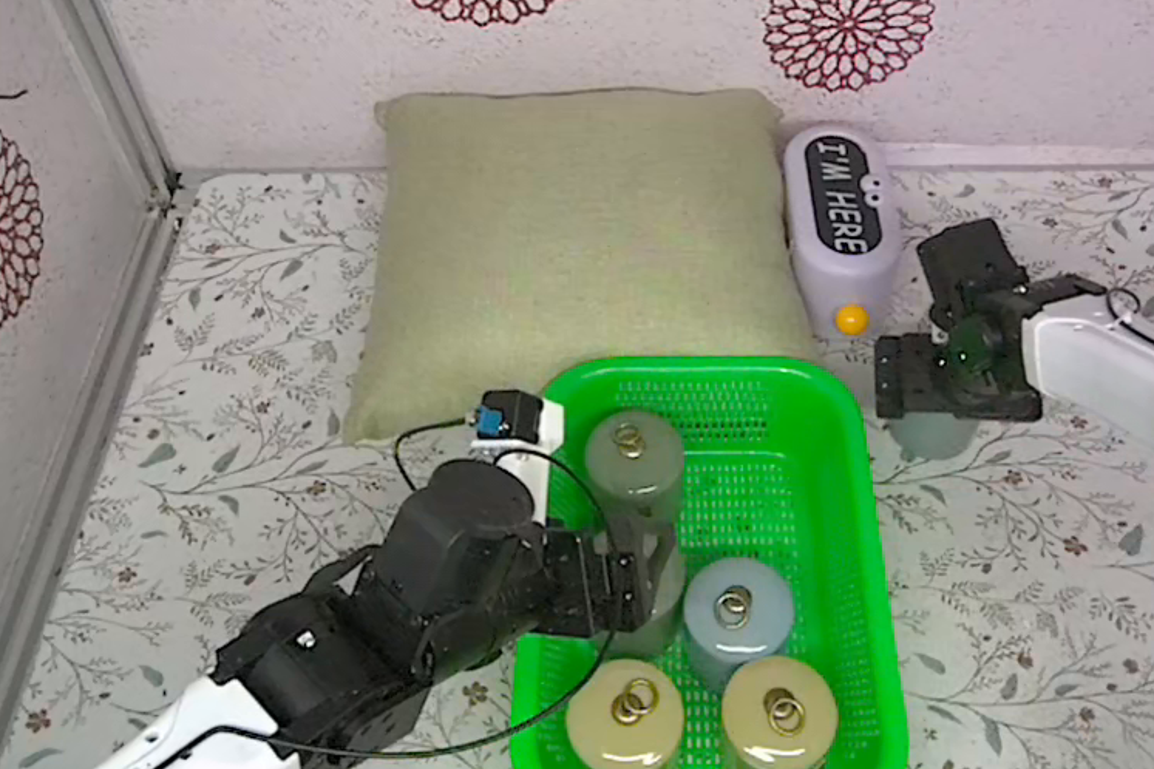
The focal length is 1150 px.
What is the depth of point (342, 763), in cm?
54.3
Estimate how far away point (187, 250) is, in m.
1.179
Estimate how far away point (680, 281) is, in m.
0.987
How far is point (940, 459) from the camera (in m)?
1.016
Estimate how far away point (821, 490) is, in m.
0.991
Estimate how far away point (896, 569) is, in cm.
95.4
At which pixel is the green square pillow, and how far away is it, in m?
(632, 226), 1.019 m
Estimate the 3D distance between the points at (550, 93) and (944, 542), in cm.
59.2
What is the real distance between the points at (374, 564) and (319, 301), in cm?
59.9
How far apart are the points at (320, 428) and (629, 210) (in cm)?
34.3
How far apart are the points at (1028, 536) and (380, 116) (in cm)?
75.7
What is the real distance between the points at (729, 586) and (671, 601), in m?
0.045
